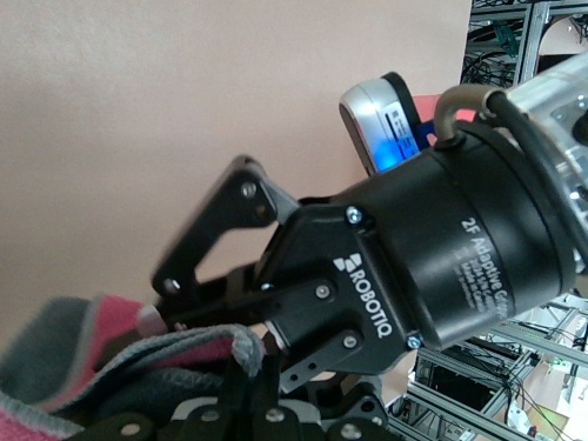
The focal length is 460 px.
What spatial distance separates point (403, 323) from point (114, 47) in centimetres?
44.4

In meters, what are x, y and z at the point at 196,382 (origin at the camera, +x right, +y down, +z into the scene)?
(-0.033, 0.056, 0.154)

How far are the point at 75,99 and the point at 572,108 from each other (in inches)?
17.67

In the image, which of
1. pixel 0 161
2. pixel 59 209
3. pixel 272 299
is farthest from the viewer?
pixel 59 209

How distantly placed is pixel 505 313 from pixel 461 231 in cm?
3.9

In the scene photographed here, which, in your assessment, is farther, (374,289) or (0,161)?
(0,161)

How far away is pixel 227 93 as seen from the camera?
61.1 cm

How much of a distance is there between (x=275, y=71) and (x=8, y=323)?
1.549ft

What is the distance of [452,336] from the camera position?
0.619ft

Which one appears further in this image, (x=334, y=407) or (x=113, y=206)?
(x=113, y=206)

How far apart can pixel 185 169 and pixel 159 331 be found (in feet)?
1.365

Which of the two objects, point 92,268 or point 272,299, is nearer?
point 272,299

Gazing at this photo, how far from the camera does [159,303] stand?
20.1cm

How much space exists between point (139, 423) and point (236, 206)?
9.6 centimetres

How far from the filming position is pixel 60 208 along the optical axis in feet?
1.566

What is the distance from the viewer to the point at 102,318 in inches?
8.29

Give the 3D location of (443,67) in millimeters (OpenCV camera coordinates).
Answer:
(346, -353, 1062)

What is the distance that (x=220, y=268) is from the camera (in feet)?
2.190

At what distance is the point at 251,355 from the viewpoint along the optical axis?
0.149 meters

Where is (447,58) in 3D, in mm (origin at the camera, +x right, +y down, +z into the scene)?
(356, -377, 1068)

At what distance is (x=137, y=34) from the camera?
50.3cm

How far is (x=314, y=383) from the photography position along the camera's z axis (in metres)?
0.222

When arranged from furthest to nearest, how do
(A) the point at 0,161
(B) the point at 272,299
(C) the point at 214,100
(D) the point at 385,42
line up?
(D) the point at 385,42 > (C) the point at 214,100 > (A) the point at 0,161 > (B) the point at 272,299
